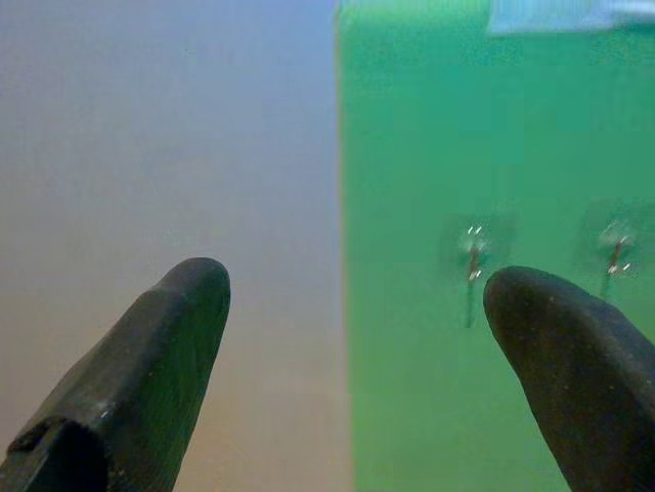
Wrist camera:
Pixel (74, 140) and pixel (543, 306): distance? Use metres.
0.322 metres
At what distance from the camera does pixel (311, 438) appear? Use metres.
0.417 metres
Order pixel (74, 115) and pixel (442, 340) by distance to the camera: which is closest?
Pixel (74, 115)
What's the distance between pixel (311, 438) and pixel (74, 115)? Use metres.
0.349 metres
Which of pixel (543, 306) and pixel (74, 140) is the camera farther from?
Pixel (74, 140)
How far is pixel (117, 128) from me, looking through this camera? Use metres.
0.289 metres
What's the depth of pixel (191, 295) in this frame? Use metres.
0.080 metres
